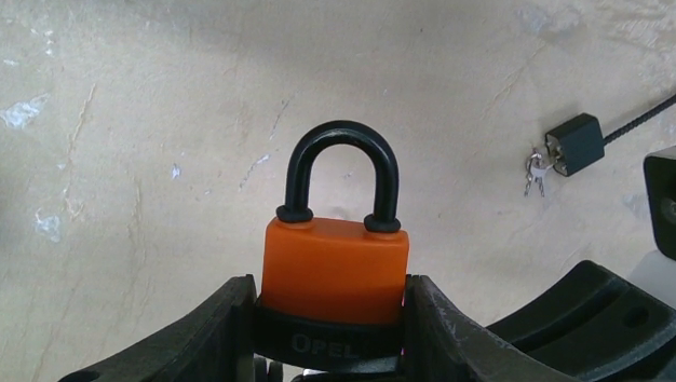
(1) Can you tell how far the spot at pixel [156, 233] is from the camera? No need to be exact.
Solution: ~12 inches
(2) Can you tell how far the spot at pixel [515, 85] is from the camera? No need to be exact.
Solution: ~12 inches
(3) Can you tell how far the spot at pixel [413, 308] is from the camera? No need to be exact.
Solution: ~5 inches
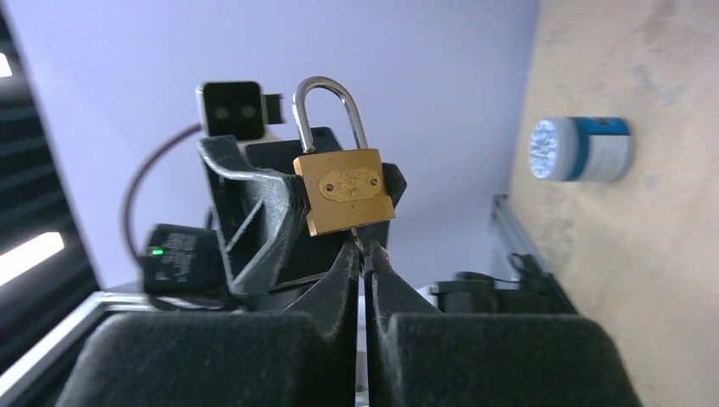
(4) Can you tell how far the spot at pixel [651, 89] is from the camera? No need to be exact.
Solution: ~12 inches
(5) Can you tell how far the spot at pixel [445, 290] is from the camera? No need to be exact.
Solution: ~19 inches
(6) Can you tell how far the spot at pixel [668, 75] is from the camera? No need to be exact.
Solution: ~12 inches
